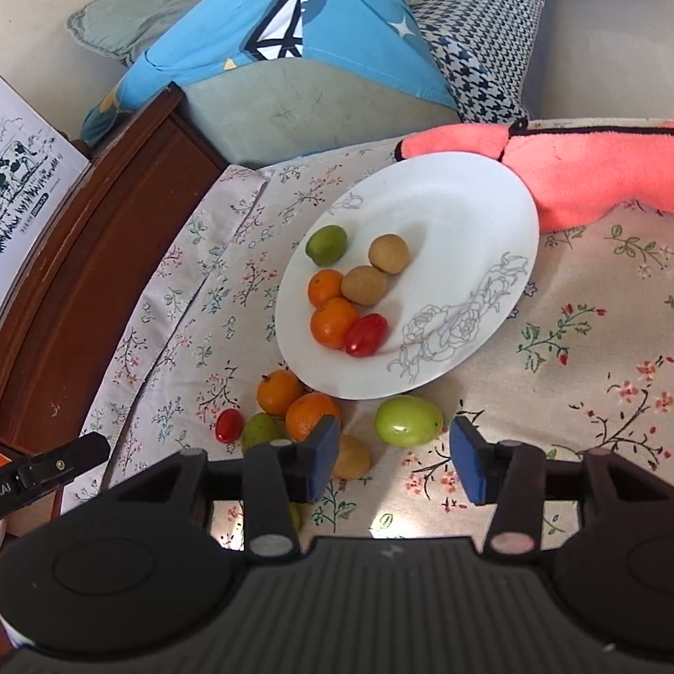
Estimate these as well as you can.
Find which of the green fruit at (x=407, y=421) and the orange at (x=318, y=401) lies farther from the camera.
It would be the orange.
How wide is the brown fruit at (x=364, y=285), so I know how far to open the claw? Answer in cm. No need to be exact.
3 cm
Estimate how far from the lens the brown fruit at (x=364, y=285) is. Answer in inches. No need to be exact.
10 in, roughly.
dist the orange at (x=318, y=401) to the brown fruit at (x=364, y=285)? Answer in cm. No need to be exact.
Looks like 8 cm.
